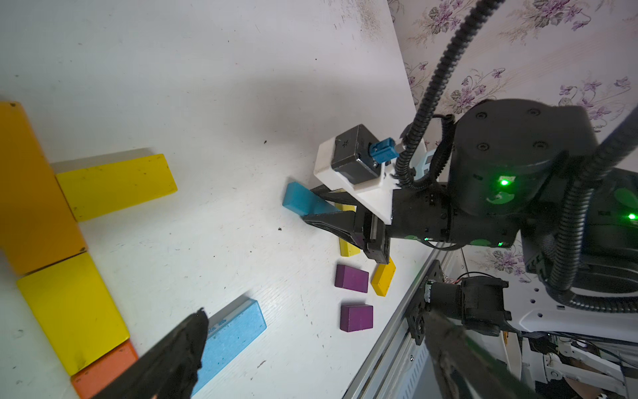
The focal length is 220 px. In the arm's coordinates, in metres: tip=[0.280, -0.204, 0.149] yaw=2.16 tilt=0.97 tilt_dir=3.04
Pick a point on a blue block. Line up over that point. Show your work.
Blue block: pixel (240, 327)
Spot straight below the gripper: (205, 286)
Gap right in the picture ≈ 0.028 m
Gap up in the picture ≈ -0.034 m
Picture right, in the arm's axes = (cos(yaw), sin(yaw)) = (cos(2.16), sin(2.16)) = (-0.556, 0.831)
Picture up, in the arm's axes = (-sin(yaw), cos(yaw)) = (-0.831, -0.556)
Move = gap right × picture right + gap up × picture up = 0.028 × (-0.556, 0.831) + (-0.034) × (-0.831, -0.556) = (0.013, 0.042) m
Target = tip + move = (0.280, -0.204) + (0.013, 0.042) = (0.293, -0.162) m
Distance to move = √(0.013² + 0.042²) = 0.044 m
Lined up already (within 0.02 m)? 0.044 ≥ 0.02, so no
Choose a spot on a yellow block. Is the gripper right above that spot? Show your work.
Yellow block: pixel (65, 293)
Spot straight below the gripper: (205, 286)
Gap right in the picture ≈ -0.085 m
Gap up in the picture ≈ 0.006 m (measured parallel to the ground, though from here the point appears below the landing spot)
Picture right, in the arm's axes = (cos(yaw), sin(yaw)) = (cos(2.16), sin(2.16)) = (-0.556, 0.831)
Picture up, in the arm's axes = (-sin(yaw), cos(yaw)) = (-0.831, -0.556)
Move = gap right × picture right + gap up × picture up = -0.085 × (-0.556, 0.831) + 0.006 × (-0.831, -0.556) = (0.042, -0.074) m
Target = tip + move = (0.280, -0.204) + (0.042, -0.074) = (0.322, -0.278) m
Distance to move = √(0.042² + (-0.074)²) = 0.085 m
Lined up (within 0.02 m)? 0.085 ≥ 0.02, so no
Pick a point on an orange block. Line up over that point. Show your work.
Orange block: pixel (91, 380)
Spot straight below the gripper: (205, 286)
Gap right in the picture ≈ -0.066 m
Gap up in the picture ≈ -0.044 m
Picture right, in the arm's axes = (cos(yaw), sin(yaw)) = (cos(2.16), sin(2.16)) = (-0.556, 0.831)
Picture up, in the arm's axes = (-sin(yaw), cos(yaw)) = (-0.831, -0.556)
Move = gap right × picture right + gap up × picture up = -0.066 × (-0.556, 0.831) + (-0.044) × (-0.831, -0.556) = (0.073, -0.030) m
Target = tip + move = (0.280, -0.204) + (0.073, -0.030) = (0.353, -0.234) m
Distance to move = √(0.073² + (-0.030)²) = 0.079 m
Lined up already (within 0.02 m)? 0.079 ≥ 0.02, so no
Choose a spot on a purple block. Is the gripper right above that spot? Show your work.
Purple block: pixel (355, 313)
Spot straight below the gripper: (205, 286)
Gap right in the picture ≈ 0.197 m
Gap up in the picture ≈ -0.052 m
Picture right, in the arm's axes = (cos(yaw), sin(yaw)) = (cos(2.16), sin(2.16)) = (-0.556, 0.831)
Picture up, in the arm's axes = (-sin(yaw), cos(yaw)) = (-0.831, -0.556)
Move = gap right × picture right + gap up × picture up = 0.197 × (-0.556, 0.831) + (-0.052) × (-0.831, -0.556) = (-0.066, 0.193) m
Target = tip + move = (0.280, -0.204) + (-0.066, 0.193) = (0.214, -0.011) m
Distance to move = √((-0.066)² + 0.193²) = 0.204 m
Lined up (within 0.02 m)? 0.204 ≥ 0.02, so no
